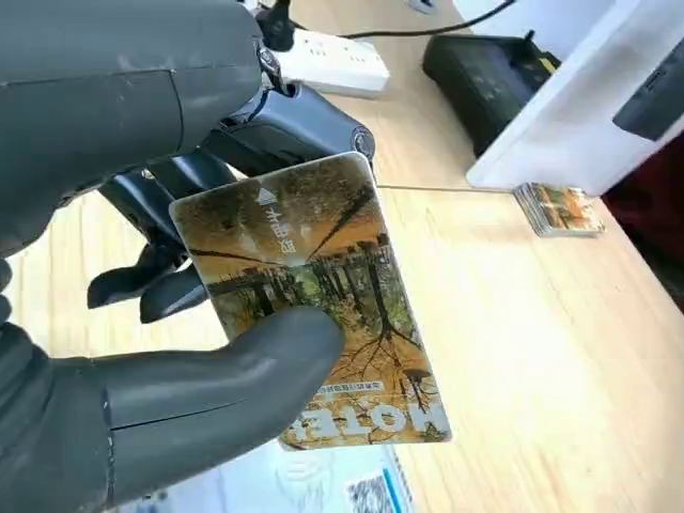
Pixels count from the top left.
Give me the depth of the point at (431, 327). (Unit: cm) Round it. 32 centimeters
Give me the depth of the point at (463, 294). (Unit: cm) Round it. 35 centimeters
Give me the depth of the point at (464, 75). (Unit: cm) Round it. 49 centimeters
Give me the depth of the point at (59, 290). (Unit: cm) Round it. 22 centimeters
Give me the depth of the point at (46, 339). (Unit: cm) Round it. 21 centimeters
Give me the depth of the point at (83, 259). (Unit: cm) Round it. 23 centimeters
